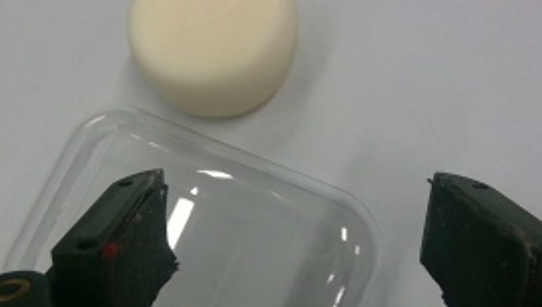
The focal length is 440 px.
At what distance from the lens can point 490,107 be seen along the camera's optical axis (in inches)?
6.86

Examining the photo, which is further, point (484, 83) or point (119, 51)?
point (119, 51)

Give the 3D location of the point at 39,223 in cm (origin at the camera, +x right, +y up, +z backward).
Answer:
(-10.3, -3.1, -18.8)

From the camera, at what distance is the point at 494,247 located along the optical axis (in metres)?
0.077

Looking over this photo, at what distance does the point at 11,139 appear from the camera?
20.4 cm

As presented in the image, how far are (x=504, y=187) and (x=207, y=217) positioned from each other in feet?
0.376

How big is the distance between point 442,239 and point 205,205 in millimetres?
106

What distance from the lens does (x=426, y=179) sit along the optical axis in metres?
0.169

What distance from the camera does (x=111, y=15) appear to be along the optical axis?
21.7 cm

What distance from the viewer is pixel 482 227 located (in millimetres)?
81

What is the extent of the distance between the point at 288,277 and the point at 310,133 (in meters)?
0.059

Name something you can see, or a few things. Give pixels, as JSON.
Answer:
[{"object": "clear plastic lid", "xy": [233, 279]}]

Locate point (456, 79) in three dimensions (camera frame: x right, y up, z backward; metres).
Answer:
(0.074, 0.030, -0.180)

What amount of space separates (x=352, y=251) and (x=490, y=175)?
0.059 metres

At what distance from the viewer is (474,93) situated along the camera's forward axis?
17.7 cm

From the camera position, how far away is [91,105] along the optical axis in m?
0.202

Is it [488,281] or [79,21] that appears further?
[79,21]

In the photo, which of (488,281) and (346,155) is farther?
(346,155)
